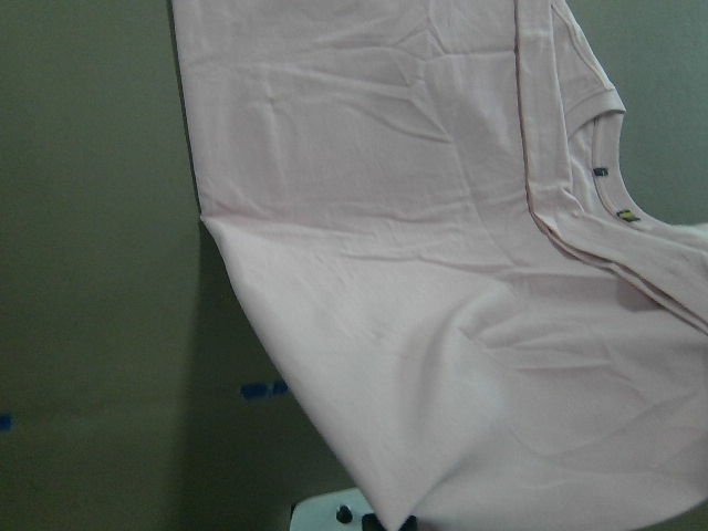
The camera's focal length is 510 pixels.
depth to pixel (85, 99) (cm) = 35
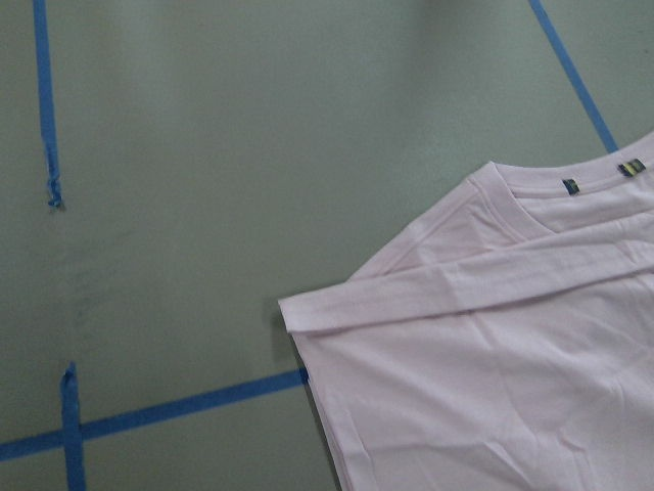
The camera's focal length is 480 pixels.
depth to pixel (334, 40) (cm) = 38
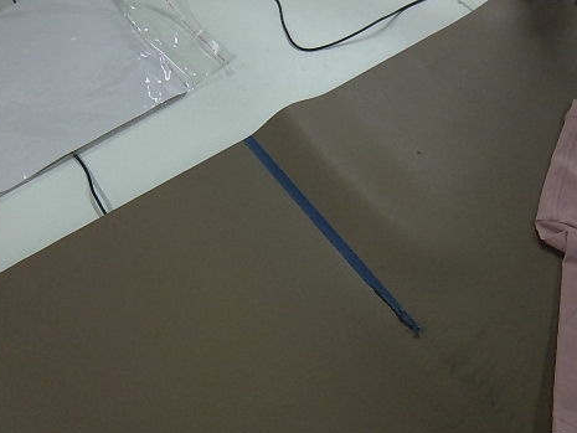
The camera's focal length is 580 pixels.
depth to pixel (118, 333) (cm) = 47
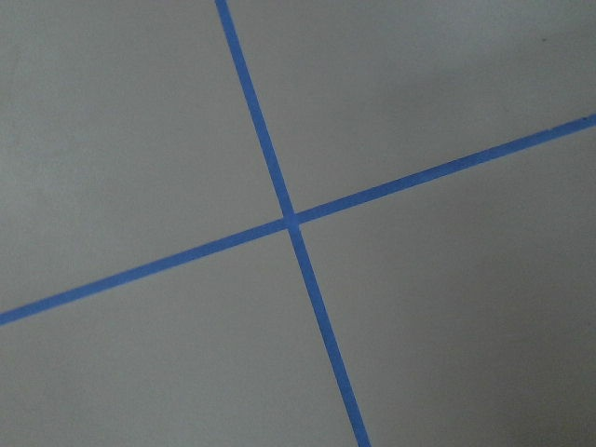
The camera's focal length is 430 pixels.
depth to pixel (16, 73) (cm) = 39
